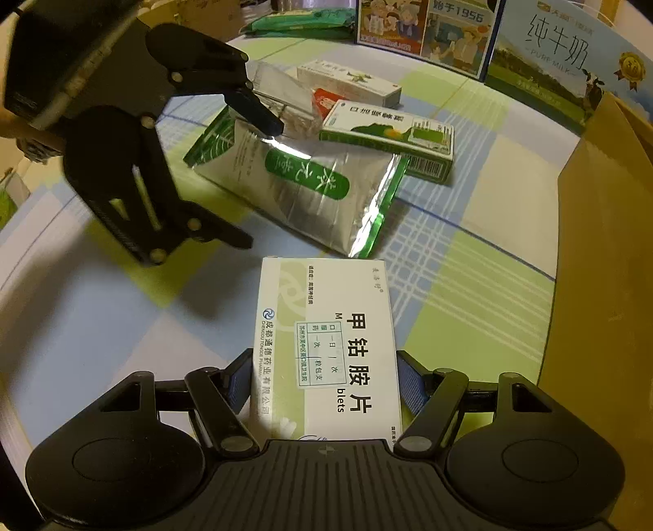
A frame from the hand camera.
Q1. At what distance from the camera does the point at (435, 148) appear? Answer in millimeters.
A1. 211 millimeters.

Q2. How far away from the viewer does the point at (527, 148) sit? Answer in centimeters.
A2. 26.5 centimeters.

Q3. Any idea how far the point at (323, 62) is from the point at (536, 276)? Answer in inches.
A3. 12.9 inches.

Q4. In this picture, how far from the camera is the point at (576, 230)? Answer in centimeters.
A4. 17.1 centimeters.

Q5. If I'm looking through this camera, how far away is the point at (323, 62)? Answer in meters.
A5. 0.302 meters.

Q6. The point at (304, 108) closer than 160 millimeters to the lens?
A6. No.

